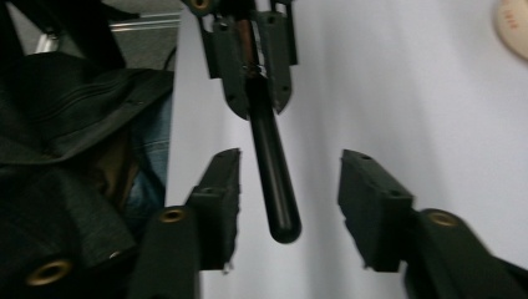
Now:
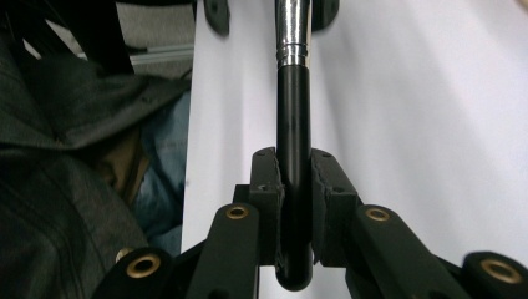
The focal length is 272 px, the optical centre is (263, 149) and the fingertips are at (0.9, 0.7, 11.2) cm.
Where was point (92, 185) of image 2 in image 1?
[83, 194]
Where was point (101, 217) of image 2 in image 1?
[93, 222]
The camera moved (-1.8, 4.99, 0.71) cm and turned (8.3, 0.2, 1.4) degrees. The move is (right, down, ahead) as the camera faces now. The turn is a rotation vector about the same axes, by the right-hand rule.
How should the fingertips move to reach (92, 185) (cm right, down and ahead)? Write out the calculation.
In image 1: (83, 194)
Lens distortion: small
Corrected for the turn = (83, 194) rotated by (-8.3, -0.2, -1.4) degrees = (77, 241)
Shift in y = 241 − 185 = 56 px
Pixels from centre = 241 − 149 = 92 px
Depth = (focal length × move down − pixels from centre × move ahead) / shift = (272 × 4.99 − 92 × 0.71) / 56 = (1357.28 − 65.32) / 56 = 1291.96 / 56 = 23.1 cm
Right of the camera ≈ -14.7 cm
Down from the camera ≈ 3.1 cm
From the fingertips = (right, down, depth) − fingertips = (-14.7, 3.1, 23.1) − (0.9, 0.7, 11.2) = (-15.6, 2.4, 11.9) cm
Between the fingers? no
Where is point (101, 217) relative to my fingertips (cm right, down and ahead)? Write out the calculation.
In image 1: (93, 222)
Lens distortion: small
Corrected for the turn = (93, 222) rotated by (-8.3, -0.2, -1.4) degrees = (85, 271)
Shift in y = 271 − 217 = 54 px
Pixels from centre = 271 − 149 = 122 px
Depth = (focal length × move down − pixels from centre × move ahead) / shift = (272 × 4.99 − 122 × 0.71) / 54 = (1357.28 − 86.62) / 54 = 1270.66 / 54 = 23.5 cm
Right of the camera ≈ -14.2 cm
Down from the camera ≈ 6.0 cm
From the fingertips = (right, down, depth) − fingertips = (-14.2, 6.0, 23.5) − (0.9, 0.7, 11.2) = (-15.1, 5.3, 12.3) cm
Between the fingers? no
